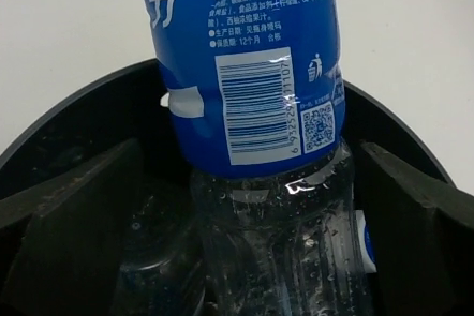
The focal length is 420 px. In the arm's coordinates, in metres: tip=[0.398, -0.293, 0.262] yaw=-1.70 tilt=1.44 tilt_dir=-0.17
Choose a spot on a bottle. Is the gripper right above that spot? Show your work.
Bottle: pixel (240, 57)
Spot straight below the gripper: (246, 152)
Offset right in the image ≈ -0.012 m
Offset up in the image ≈ 0.008 m
Image right, in the arm's axes = (cos(yaw), sin(yaw)) = (cos(-1.70), sin(-1.70)) = (-0.129, -0.992)
Image up, in the arm's axes = (-sin(yaw), cos(yaw)) = (0.992, -0.129)
Move = offset right · image right + offset up · image up = -0.012 · (-0.129, -0.992) + 0.008 · (0.992, -0.129) = (0.009, 0.011) m
Target = tip + move = (0.398, -0.293) + (0.009, 0.011) = (0.407, -0.282) m
Length of the move = √(0.009² + 0.011²) = 0.014 m
Lined up (within 0.02 m)? 0.014 < 0.02, so yes
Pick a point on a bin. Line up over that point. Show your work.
Bin: pixel (78, 100)
Spot straight below the gripper: (246, 152)
Offset right in the image ≈ -0.061 m
Offset up in the image ≈ 0.019 m
Image right, in the arm's axes = (cos(yaw), sin(yaw)) = (cos(-1.70), sin(-1.70)) = (-0.129, -0.992)
Image up, in the arm's axes = (-sin(yaw), cos(yaw)) = (0.992, -0.129)
Move = offset right · image right + offset up · image up = -0.061 · (-0.129, -0.992) + 0.019 · (0.992, -0.129) = (0.027, 0.058) m
Target = tip + move = (0.398, -0.293) + (0.027, 0.058) = (0.425, -0.235) m
Length of the move = √(0.027² + 0.058²) = 0.064 m
Lined up already (within 0.02 m)? 0.064 ≥ 0.02, so no
